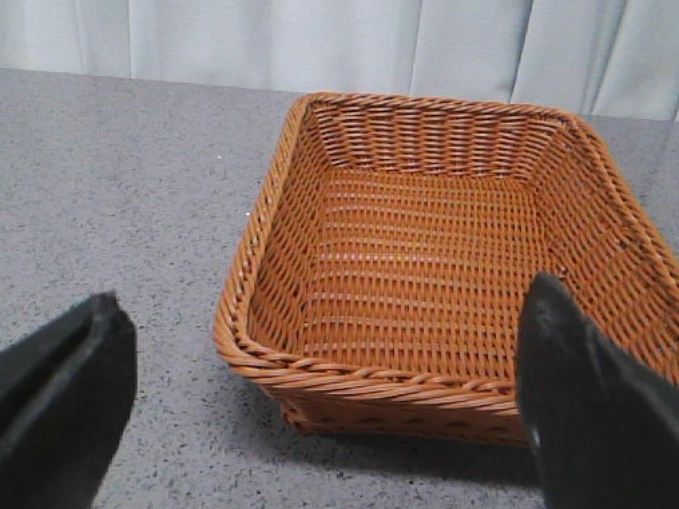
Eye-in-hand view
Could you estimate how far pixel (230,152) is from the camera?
Around 60.1 centimeters.
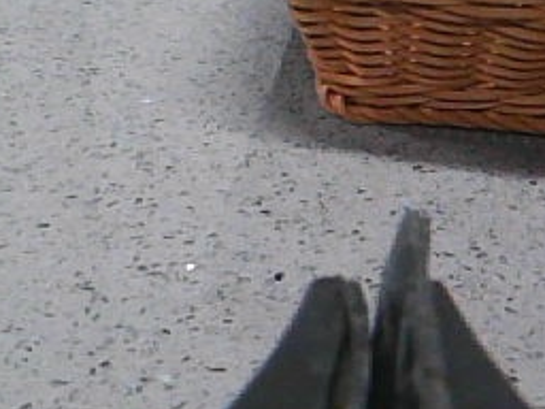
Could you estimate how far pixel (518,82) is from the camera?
Around 29.1 centimeters.
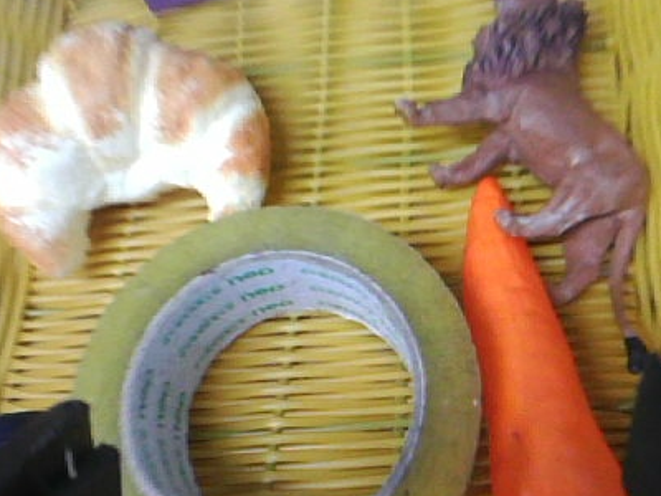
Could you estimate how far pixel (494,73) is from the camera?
Around 26.5 centimeters.
